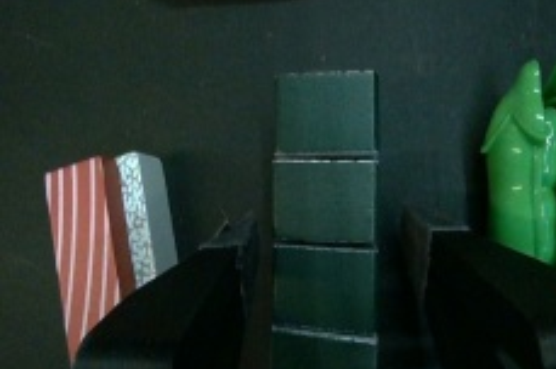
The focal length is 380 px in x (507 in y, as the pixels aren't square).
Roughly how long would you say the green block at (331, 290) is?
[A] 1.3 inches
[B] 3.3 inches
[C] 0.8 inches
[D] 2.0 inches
[A]
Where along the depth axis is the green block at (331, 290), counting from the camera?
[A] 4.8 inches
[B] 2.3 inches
[A]
